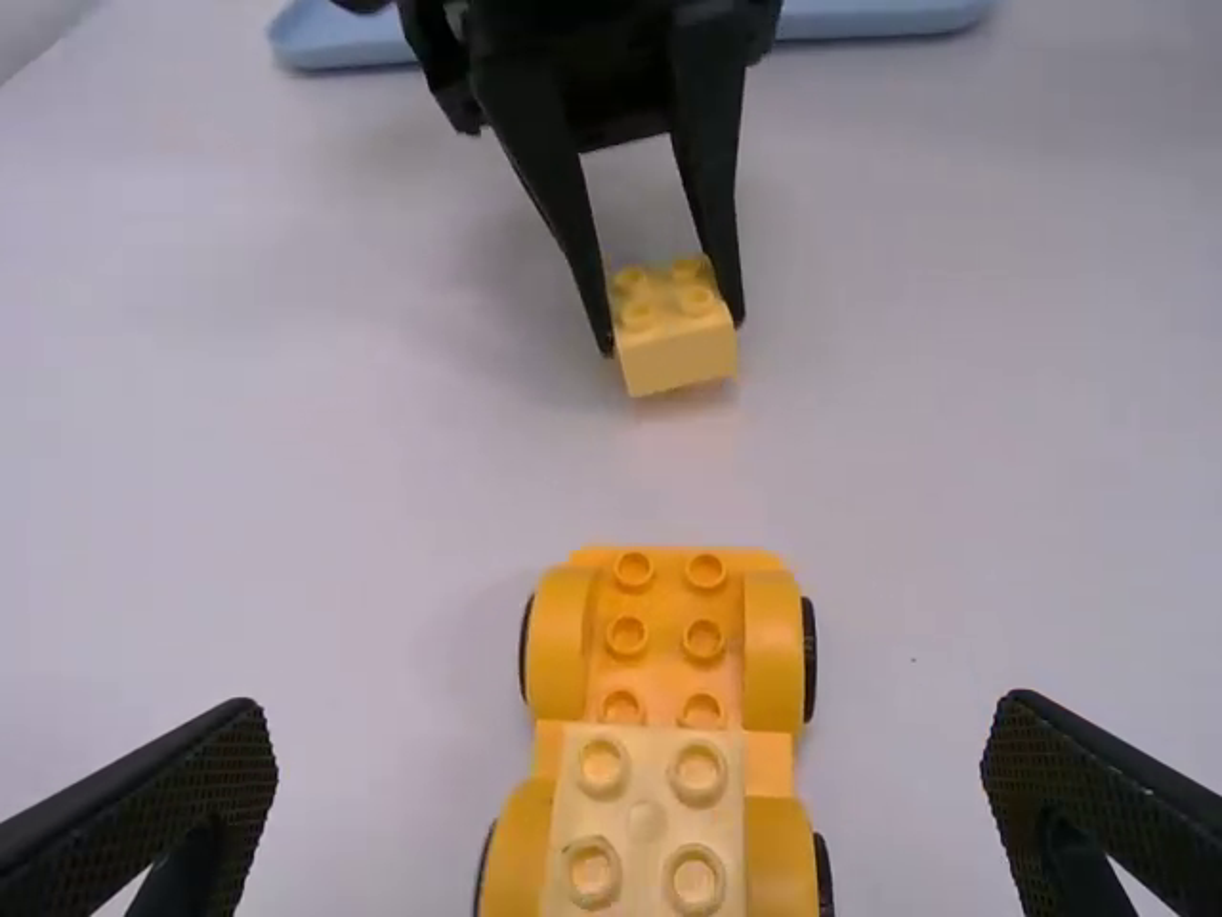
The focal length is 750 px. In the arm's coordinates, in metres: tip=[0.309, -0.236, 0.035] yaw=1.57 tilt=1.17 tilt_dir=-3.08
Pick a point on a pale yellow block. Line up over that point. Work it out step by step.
Pale yellow block: at (646, 810)
Going straight down, the gripper lands at: (663, 812)
Gap right in the picture ~ -0.003 m
Gap up in the picture ~ 0.001 m
Picture right, in the arm's axes = (cos(yaw), sin(yaw)) = (cos(1.57), sin(1.57)) = (0.001, 1.000)
Picture up, in the arm's axes = (-sin(yaw), cos(yaw)) = (-1.000, 0.001)
Move = gap right * picture right + gap up * picture up = -0.003 * (0.001, 1.000) + 0.001 * (-1.000, 0.001) = (-0.001, -0.003) m
Target = tip + move = (0.309, -0.236) + (-0.001, -0.003) = (0.308, -0.239) m
Length of the move = sqrt((-0.001)**2 + (-0.003)**2) = 0.003 m
Lined up already (within 0.02 m)? 0.003 < 0.02, so yes
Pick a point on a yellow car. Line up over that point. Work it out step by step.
Yellow car: at (669, 663)
Going straight down, the gripper lands at: (663, 812)
Gap right in the picture ~ 0.001 m
Gap up in the picture ~ 0.035 m
Picture right, in the arm's axes = (cos(yaw), sin(yaw)) = (cos(1.57), sin(1.57)) = (0.001, 1.000)
Picture up, in the arm's axes = (-sin(yaw), cos(yaw)) = (-1.000, 0.001)
Move = gap right * picture right + gap up * picture up = 0.001 * (0.001, 1.000) + 0.035 * (-1.000, 0.001) = (-0.035, 0.001) m
Target = tip + move = (0.309, -0.236) + (-0.035, 0.001) = (0.274, -0.235) m
Length of the move = sqrt((-0.035)**2 + 0.001**2) = 0.035 m
Lined up already (within 0.02 m)? 0.035 >= 0.02, so no
